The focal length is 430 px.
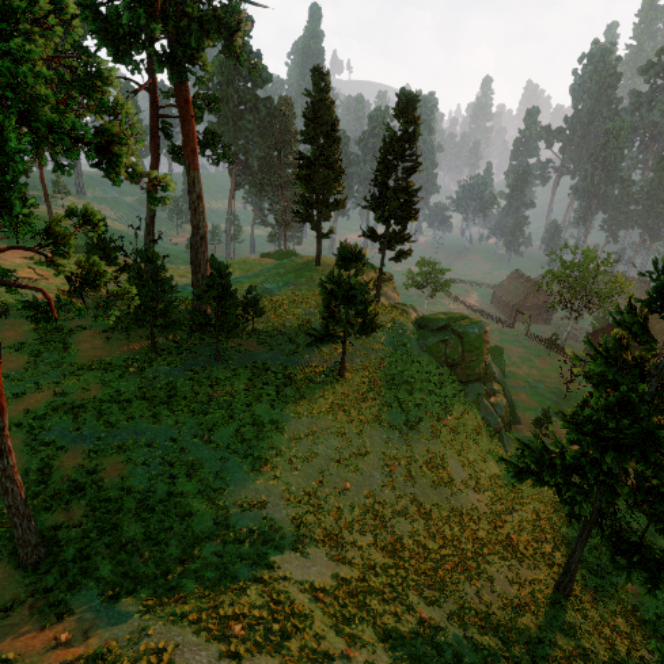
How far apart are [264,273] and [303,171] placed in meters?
10.5

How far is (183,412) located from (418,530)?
13547 mm

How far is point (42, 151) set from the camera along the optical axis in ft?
41.8

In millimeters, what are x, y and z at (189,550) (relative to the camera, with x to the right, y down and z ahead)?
(-5304, 8199, 15834)

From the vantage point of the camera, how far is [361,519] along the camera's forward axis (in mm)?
20363

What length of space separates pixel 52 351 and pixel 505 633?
27.1 meters

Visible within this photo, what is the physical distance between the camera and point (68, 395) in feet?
73.9

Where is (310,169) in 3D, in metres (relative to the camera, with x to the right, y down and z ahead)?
(-1.78, -13.91, 39.26)

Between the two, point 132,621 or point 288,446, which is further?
point 288,446

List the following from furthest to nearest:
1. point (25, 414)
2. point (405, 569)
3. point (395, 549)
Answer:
point (25, 414)
point (395, 549)
point (405, 569)

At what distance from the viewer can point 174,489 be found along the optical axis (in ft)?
61.1

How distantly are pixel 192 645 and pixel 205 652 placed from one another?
1.51ft

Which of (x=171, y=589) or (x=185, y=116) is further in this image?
(x=185, y=116)

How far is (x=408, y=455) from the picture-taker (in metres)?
25.8

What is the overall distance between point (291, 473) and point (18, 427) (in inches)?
509

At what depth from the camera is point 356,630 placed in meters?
13.2

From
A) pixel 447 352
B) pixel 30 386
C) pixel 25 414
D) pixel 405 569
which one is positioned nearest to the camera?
pixel 405 569

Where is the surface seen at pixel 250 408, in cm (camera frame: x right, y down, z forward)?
(-439, 421, 2359)

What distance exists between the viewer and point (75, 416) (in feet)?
70.4

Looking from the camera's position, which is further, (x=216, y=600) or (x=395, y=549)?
(x=395, y=549)

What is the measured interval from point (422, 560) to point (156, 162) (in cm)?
2801

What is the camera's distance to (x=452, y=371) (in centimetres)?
3450

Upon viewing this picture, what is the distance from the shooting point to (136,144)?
970cm
